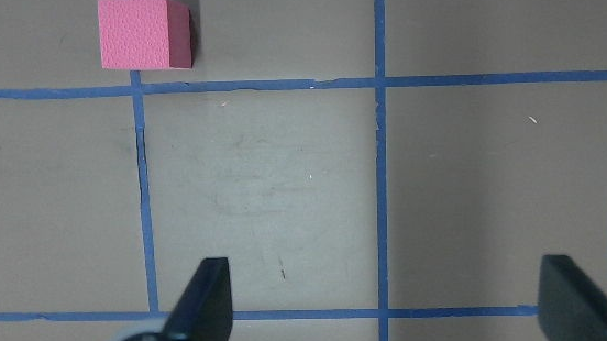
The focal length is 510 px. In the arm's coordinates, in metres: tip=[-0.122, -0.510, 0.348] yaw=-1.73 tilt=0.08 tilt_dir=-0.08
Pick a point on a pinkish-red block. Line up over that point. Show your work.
Pinkish-red block: pixel (144, 31)
Going straight down, the gripper lands at: (370, 136)
Offset right in the picture ≈ -0.193 m
Offset up in the picture ≈ 0.101 m
Picture right, in the arm's axes = (cos(yaw), sin(yaw)) = (cos(-1.73), sin(-1.73)) = (-0.159, -0.987)
Picture up, in the arm's axes = (-sin(yaw), cos(yaw)) = (0.987, -0.159)
Move = offset right × picture right + offset up × picture up = -0.193 × (-0.159, -0.987) + 0.101 × (0.987, -0.159) = (0.130, 0.174) m
Target = tip + move = (-0.122, -0.510) + (0.130, 0.174) = (0.008, -0.336) m
Distance to move = √(0.130² + 0.174²) = 0.217 m
Lined up to begin with (within 0.02 m)? 0.217 ≥ 0.02, so no
